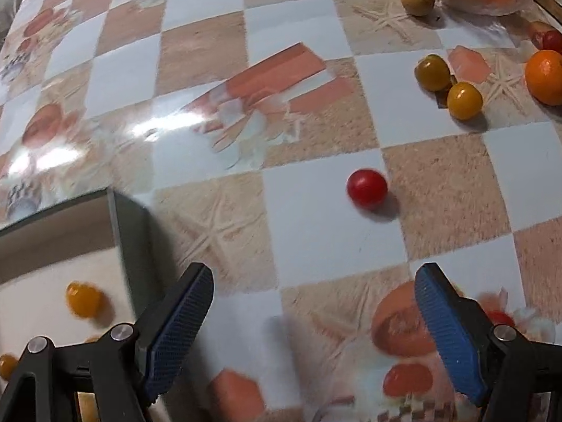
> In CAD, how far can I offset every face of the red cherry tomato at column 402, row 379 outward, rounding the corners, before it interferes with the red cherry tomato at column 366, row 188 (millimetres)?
81
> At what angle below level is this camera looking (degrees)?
76
